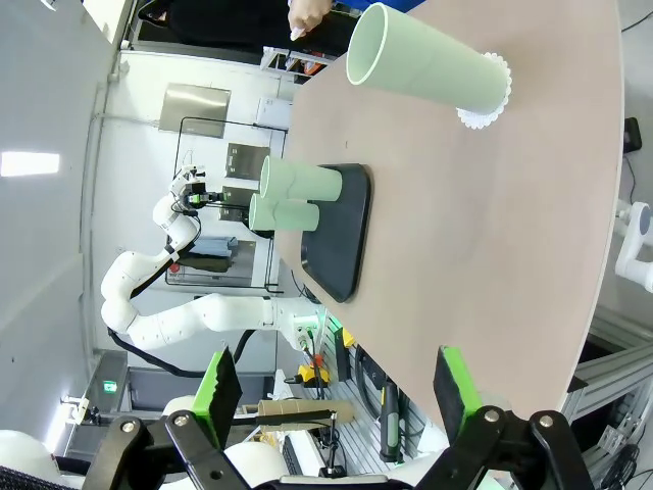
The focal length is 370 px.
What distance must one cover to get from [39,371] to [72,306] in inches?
41.82

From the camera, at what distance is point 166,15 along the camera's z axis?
2.041m

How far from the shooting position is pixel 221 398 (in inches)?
4.51

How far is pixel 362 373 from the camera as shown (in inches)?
35.77

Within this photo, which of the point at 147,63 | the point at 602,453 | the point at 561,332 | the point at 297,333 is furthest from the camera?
the point at 147,63

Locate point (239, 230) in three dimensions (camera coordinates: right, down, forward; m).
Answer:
(-1.123, -0.303, 4.425)

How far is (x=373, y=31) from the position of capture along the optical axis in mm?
336

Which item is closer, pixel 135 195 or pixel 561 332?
pixel 561 332

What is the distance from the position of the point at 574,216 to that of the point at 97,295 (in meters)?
4.940

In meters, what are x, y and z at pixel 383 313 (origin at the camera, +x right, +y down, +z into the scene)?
(0.081, 0.092, 0.570)

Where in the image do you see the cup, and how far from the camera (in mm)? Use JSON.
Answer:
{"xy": [423, 66], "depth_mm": 303}

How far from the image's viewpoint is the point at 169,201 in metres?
1.178

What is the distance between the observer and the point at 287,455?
128.5 cm

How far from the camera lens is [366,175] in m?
0.642

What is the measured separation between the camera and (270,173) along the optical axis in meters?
0.690

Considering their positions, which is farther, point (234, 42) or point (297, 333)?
point (234, 42)

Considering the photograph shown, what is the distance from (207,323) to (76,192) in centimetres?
333.6

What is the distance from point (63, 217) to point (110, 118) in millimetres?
1443
